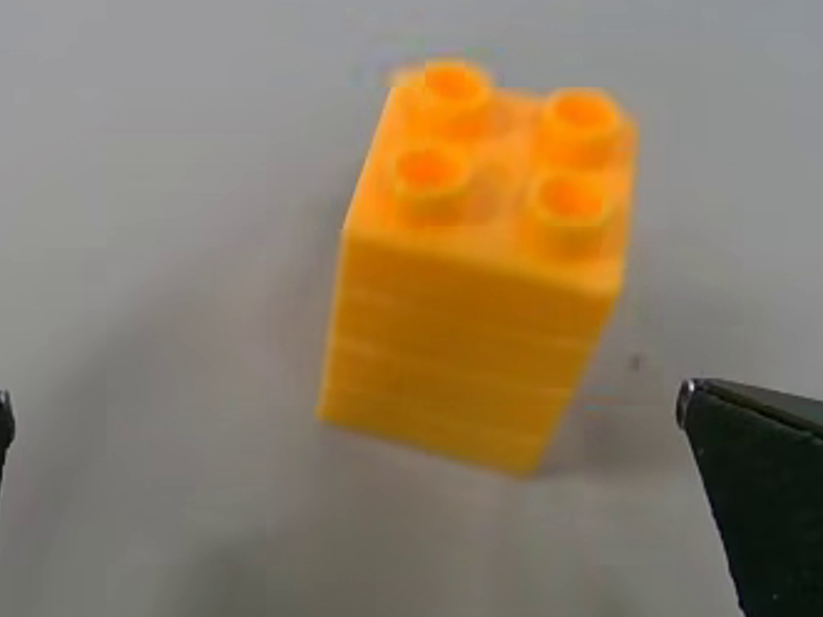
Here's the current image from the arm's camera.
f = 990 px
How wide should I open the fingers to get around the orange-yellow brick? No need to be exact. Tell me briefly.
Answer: Around 33 mm across.
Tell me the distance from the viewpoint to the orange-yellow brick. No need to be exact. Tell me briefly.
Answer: 114 mm or so.
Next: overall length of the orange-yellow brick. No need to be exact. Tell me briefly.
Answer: Around 51 mm, longest side.
